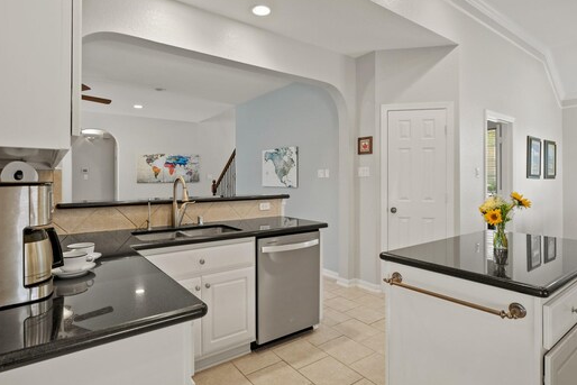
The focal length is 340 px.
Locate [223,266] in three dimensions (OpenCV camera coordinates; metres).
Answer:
(-0.43, 0.49, 2.26)

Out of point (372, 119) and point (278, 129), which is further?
point (278, 129)

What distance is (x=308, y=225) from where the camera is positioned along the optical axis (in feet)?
8.83

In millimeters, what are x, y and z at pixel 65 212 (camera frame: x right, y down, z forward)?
(-1433, 128, 2118)

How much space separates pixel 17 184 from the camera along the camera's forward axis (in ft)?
3.17

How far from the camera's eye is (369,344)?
2.68 m

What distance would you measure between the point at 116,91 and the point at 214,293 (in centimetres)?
448

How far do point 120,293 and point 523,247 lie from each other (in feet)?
6.33

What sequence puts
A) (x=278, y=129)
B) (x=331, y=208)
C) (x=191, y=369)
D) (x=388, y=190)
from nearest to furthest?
(x=191, y=369)
(x=388, y=190)
(x=331, y=208)
(x=278, y=129)

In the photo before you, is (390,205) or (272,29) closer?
(272,29)

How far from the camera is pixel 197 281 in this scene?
7.08ft

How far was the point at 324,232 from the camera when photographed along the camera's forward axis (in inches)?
182

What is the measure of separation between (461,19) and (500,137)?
1.89 metres

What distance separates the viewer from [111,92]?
5366mm

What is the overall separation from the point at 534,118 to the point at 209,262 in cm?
533

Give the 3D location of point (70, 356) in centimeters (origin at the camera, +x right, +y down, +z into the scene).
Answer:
(-53, 40, 82)

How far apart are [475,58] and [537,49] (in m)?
1.97

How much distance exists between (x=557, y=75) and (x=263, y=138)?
4826 mm

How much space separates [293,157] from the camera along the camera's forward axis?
4994 mm

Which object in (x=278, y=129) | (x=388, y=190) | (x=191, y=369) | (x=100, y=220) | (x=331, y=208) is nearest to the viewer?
(x=191, y=369)

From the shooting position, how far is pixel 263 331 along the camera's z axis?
249cm

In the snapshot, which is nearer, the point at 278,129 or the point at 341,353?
the point at 341,353

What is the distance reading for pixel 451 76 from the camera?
355 cm
